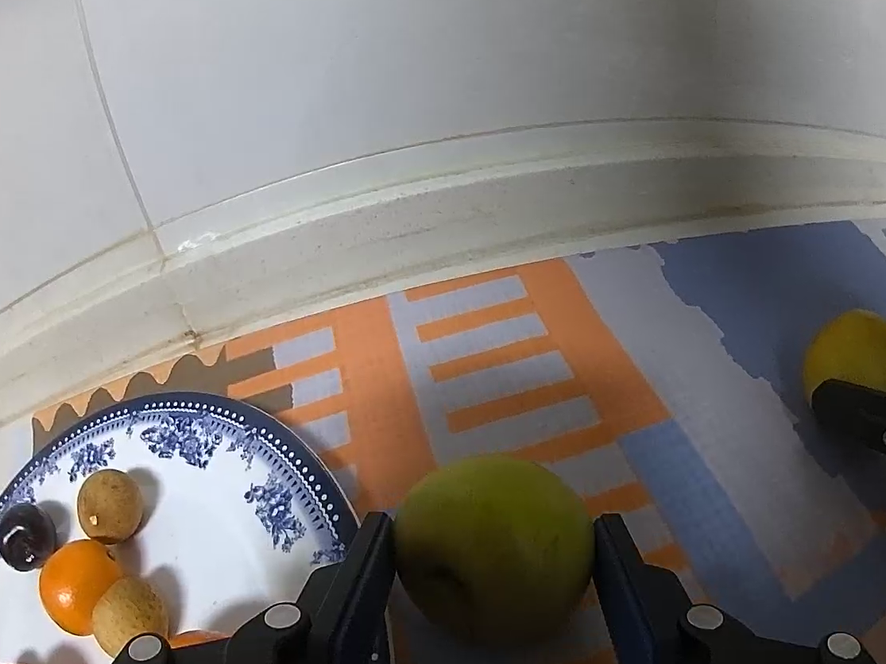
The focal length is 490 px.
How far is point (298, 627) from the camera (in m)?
0.070
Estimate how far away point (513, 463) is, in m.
0.111
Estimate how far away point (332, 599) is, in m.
0.080
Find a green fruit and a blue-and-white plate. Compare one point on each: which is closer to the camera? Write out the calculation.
Green fruit: pixel (496, 547), depth ~ 9.5 cm
Blue-and-white plate: pixel (244, 511), depth ~ 14.3 cm
Comparison: 9.5 < 14.3
Closer: green fruit
